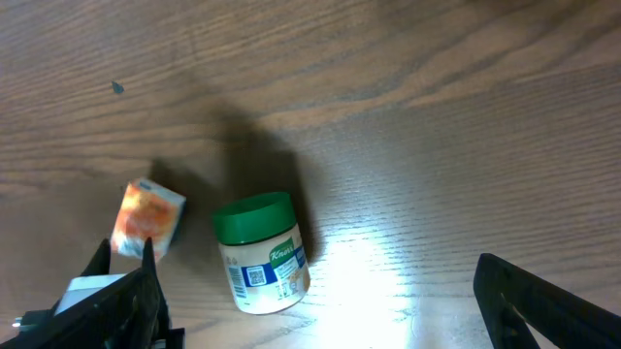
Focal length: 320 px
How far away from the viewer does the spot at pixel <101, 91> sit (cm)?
32.1 cm
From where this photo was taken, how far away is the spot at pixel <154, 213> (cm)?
29.1 cm
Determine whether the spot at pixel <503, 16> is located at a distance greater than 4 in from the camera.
yes
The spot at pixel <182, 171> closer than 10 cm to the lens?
no
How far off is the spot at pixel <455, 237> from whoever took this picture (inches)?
9.9 in
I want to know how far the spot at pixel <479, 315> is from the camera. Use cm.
25.9 cm
